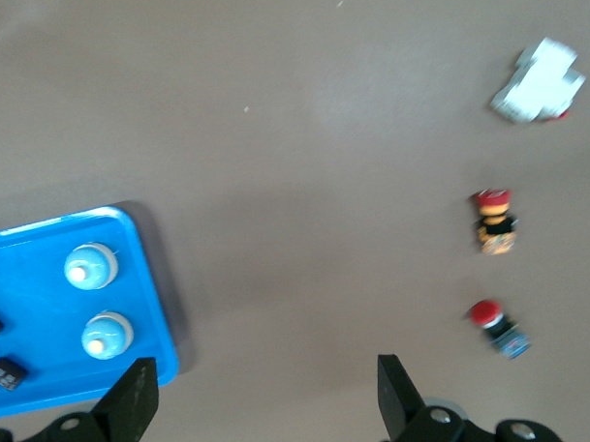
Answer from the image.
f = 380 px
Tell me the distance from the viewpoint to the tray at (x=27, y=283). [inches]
Around 20.8 in.
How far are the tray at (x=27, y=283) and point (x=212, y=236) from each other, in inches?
Around 11.1 in.
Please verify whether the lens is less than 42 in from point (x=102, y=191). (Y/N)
Y.
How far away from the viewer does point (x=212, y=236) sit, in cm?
Around 51.0 cm.
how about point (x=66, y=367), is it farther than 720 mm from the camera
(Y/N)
N.
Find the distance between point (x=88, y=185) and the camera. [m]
Around 0.502 m.
